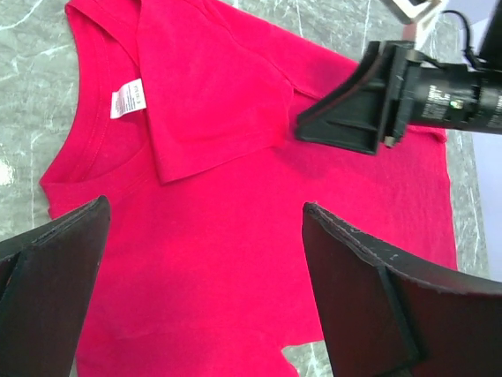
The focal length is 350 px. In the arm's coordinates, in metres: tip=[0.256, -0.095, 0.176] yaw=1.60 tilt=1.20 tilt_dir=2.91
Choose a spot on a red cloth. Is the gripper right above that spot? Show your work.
Red cloth: pixel (203, 292)
Where the gripper would land: (99, 226)
Offset right in the picture: about 0.101 m
Offset up in the picture: about -0.056 m
Picture right, in the arm's axes = (cos(yaw), sin(yaw)) = (cos(1.60), sin(1.60)) = (-0.029, 1.000)
Picture up, in the arm's axes = (-sin(yaw), cos(yaw)) = (-1.000, -0.029)
Move = offset right * picture right + offset up * picture up = 0.101 * (-0.029, 1.000) + (-0.056) * (-1.000, -0.029) = (0.053, 0.103) m
Goal = tip + move = (0.256, -0.095) + (0.053, 0.103) = (0.309, 0.008) m
Length of the move = sqrt(0.053^2 + 0.103^2) = 0.116 m
Lined up (within 0.02 m)? 0.116 >= 0.02, so no
